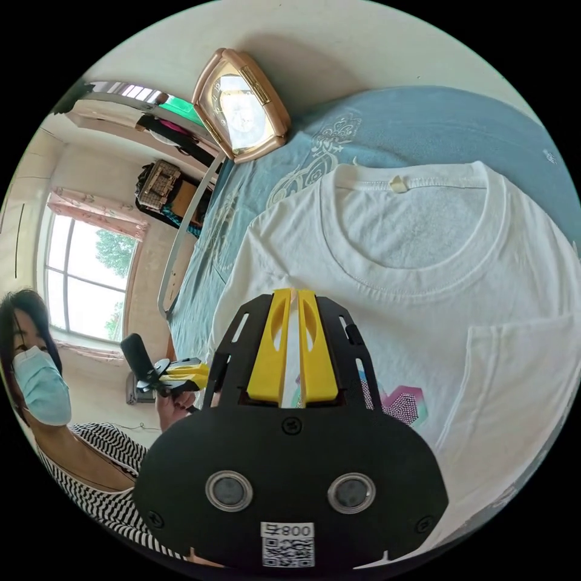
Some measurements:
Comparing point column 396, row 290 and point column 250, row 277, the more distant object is point column 250, row 277.
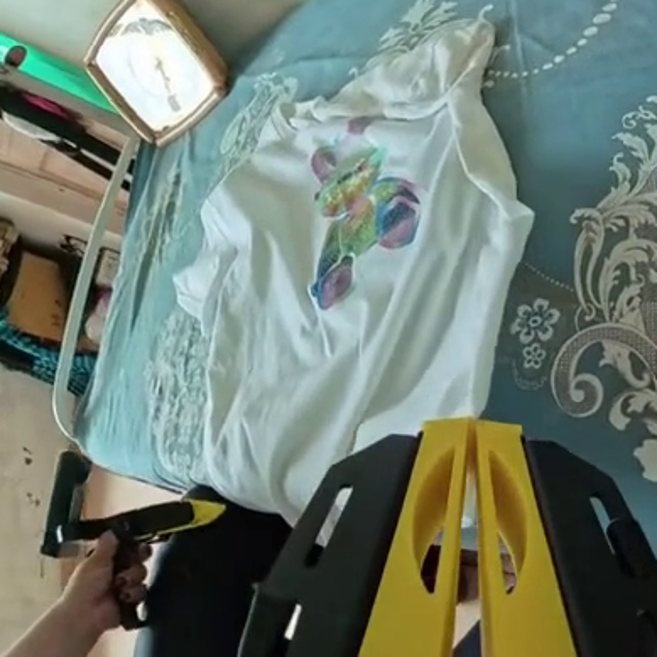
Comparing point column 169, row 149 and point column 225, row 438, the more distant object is point column 169, row 149.
